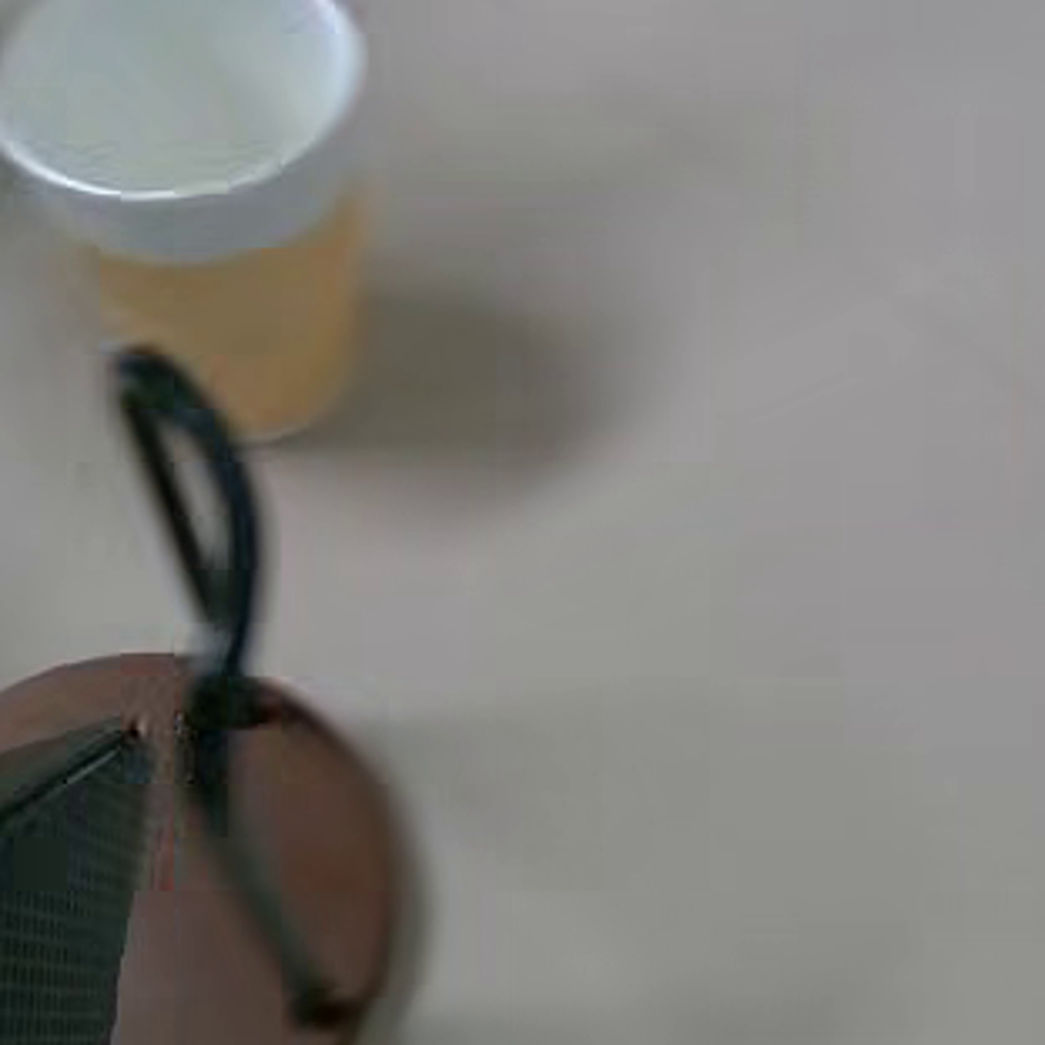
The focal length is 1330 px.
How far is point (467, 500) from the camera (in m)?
0.300
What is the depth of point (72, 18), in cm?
26.8
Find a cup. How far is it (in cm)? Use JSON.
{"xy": [172, 102], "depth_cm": 28.0}
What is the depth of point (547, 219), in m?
0.341
